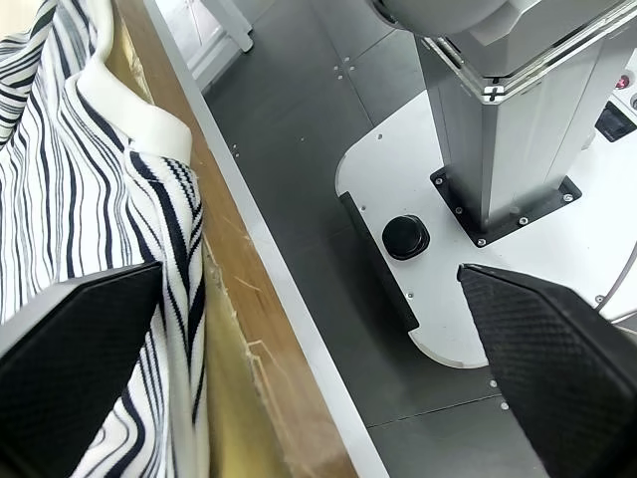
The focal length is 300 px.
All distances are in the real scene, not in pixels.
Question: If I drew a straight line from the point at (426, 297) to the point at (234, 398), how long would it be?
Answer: 0.516 metres

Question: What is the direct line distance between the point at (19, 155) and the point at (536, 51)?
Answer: 0.303 metres

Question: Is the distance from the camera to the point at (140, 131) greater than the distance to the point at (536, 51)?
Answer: no

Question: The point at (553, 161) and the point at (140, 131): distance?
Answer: 0.429 metres

